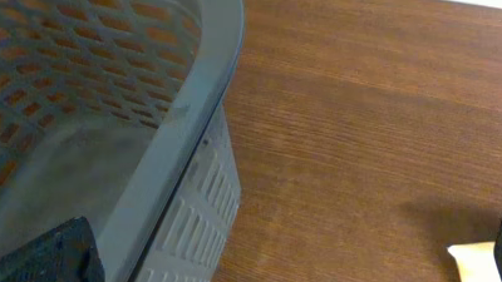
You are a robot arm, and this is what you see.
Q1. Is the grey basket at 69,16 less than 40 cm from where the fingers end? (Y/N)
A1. Y.

